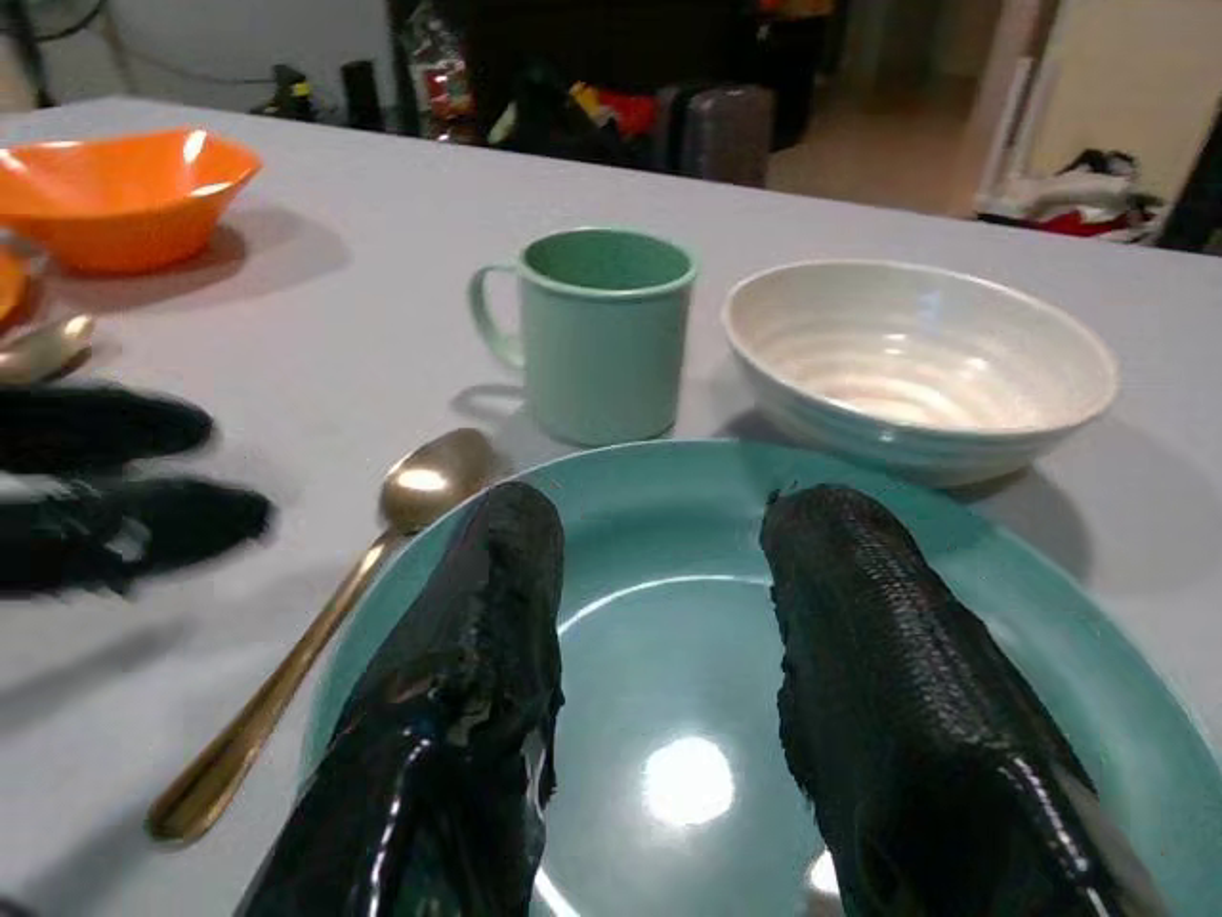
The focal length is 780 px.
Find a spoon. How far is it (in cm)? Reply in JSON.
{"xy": [447, 469], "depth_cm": 31.0}
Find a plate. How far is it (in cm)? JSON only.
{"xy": [676, 816], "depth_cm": 20.2}
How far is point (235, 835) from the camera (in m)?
0.203
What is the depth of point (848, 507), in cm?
8.6
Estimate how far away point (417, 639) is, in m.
0.069
